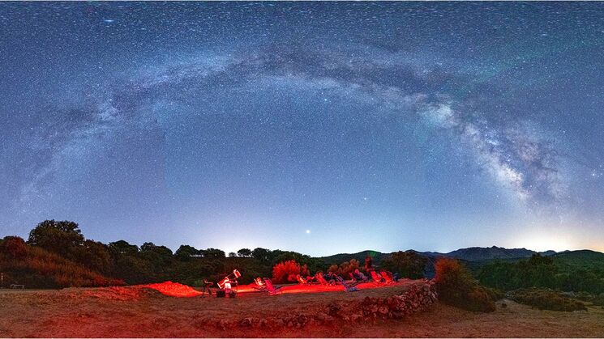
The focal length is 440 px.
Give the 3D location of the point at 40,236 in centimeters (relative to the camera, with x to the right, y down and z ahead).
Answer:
(-1716, 442, 2895)

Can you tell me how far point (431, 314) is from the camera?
1553 cm

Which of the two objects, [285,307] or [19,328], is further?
[285,307]

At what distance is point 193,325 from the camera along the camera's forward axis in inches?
477

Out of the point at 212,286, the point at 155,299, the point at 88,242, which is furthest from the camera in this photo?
the point at 88,242

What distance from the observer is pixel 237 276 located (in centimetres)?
2088

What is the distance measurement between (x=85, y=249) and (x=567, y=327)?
2702 centimetres

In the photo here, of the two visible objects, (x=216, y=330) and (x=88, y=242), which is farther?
(x=88, y=242)

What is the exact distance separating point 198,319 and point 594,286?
26.8m

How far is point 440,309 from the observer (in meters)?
16.4

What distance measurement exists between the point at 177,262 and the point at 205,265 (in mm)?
7686

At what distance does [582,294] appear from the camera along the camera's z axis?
25859 millimetres

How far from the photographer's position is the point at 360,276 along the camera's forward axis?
23.5 meters

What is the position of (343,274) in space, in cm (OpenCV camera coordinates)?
(253, 645, 2695)

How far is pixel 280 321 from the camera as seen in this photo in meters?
12.3

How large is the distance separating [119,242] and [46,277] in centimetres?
2547

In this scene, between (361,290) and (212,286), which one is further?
(212,286)

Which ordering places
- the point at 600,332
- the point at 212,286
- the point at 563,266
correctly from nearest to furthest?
the point at 600,332 < the point at 212,286 < the point at 563,266

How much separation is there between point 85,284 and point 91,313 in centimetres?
928

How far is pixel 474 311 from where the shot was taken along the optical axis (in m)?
17.1

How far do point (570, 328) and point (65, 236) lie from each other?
93.0 feet

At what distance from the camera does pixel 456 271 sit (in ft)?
60.7

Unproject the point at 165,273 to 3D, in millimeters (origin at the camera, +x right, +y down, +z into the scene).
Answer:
(-10380, 7970, 33562)
